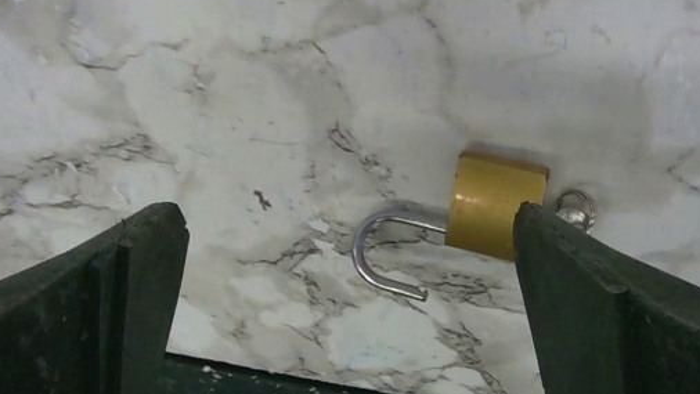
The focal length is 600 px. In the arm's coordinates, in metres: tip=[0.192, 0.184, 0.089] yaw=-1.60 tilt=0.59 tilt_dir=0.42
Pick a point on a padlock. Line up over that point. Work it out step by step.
Padlock: pixel (501, 183)
Where the gripper would land: (414, 123)
Offset right in the picture ≈ 0.033 m
Offset up in the picture ≈ -0.016 m
Picture right, in the arm's axes = (cos(yaw), sin(yaw)) = (cos(-1.60), sin(-1.60)) = (-0.029, -1.000)
Picture up, in the arm's axes = (-sin(yaw), cos(yaw)) = (1.000, -0.029)
Move = offset right × picture right + offset up × picture up = 0.033 × (-0.029, -1.000) + (-0.016) × (1.000, -0.029) = (-0.017, -0.033) m
Target = tip + move = (0.192, 0.184) + (-0.017, -0.033) = (0.175, 0.151) m
Distance to move = √((-0.017)² + (-0.033)²) = 0.037 m
Lined up before the move (within 0.02 m)? 0.037 ≥ 0.02, so no
